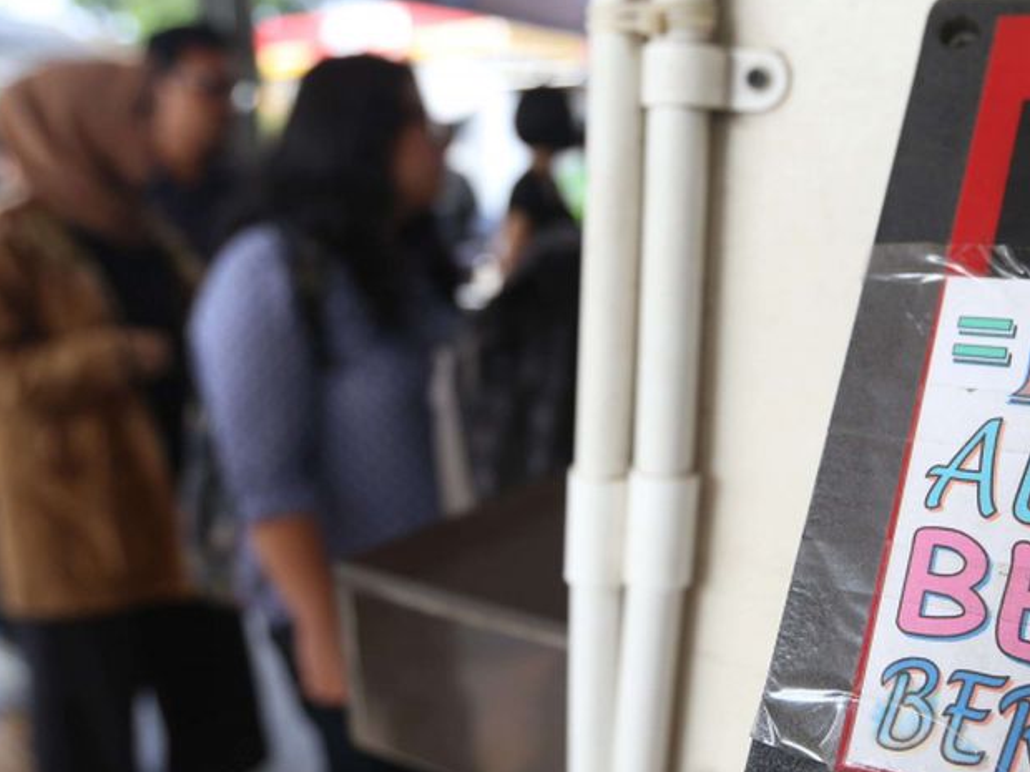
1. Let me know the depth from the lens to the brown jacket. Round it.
Approx. 2.1 m
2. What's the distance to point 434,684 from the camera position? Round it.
Approx. 1.3 m
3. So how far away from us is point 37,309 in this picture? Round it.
Approx. 2.1 m
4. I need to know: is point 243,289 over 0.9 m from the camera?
Yes
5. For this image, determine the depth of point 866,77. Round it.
Approx. 1.0 m
